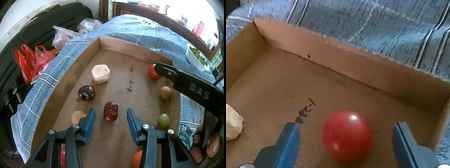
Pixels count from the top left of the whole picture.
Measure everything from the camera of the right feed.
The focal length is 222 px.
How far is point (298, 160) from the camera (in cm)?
14.7
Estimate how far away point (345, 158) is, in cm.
12.5
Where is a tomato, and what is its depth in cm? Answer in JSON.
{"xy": [347, 136], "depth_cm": 12.2}
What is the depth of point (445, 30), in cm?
17.8
